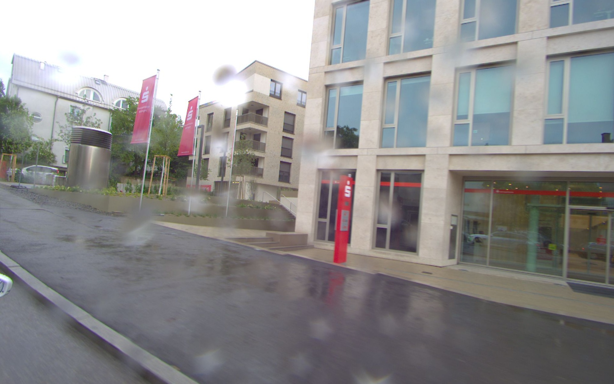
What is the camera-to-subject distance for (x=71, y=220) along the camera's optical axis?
31.6 ft

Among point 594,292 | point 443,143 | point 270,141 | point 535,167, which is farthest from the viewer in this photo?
point 270,141

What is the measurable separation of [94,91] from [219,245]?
48778mm

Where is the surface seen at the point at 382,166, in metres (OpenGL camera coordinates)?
(3.04, 1.34, -12.92)

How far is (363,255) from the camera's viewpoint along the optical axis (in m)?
12.9

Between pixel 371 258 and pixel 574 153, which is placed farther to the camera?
pixel 371 258

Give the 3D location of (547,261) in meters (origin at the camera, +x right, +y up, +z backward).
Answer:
(8.46, -2.08, -11.14)

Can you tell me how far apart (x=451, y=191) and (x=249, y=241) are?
7.70 meters

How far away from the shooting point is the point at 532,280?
10568mm

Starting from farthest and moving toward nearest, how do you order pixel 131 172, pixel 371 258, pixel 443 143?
pixel 131 172
pixel 371 258
pixel 443 143

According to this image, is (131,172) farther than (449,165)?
Yes

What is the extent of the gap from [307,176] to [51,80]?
46050mm

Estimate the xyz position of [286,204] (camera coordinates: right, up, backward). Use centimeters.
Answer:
(-198, -33, -2816)

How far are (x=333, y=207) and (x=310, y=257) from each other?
346cm

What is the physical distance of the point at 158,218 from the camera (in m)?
13.4

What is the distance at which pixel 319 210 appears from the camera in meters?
14.4

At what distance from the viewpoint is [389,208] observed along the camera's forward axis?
12.9m

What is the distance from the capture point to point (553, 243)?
36.4 ft

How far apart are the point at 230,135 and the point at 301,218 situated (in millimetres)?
26002

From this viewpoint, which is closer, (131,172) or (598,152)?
(598,152)

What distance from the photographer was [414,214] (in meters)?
12.4

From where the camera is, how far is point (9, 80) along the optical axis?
147ft

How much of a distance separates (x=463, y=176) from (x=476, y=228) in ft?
6.72
